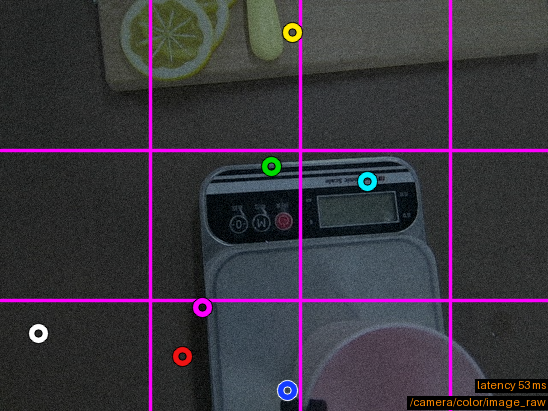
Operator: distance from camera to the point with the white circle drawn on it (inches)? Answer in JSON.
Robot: {"answer_in": 9.9}
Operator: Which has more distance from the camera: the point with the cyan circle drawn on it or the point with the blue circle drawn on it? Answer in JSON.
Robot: {"answer": "point with the cyan circle drawn on it"}
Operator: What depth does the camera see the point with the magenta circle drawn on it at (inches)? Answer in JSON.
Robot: {"answer_in": 10.4}
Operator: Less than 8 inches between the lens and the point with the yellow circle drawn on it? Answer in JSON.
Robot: {"answer": false}
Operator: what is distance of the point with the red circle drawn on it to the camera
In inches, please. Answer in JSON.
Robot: {"answer_in": 10.2}
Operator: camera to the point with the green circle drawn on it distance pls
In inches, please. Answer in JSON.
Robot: {"answer_in": 10.2}
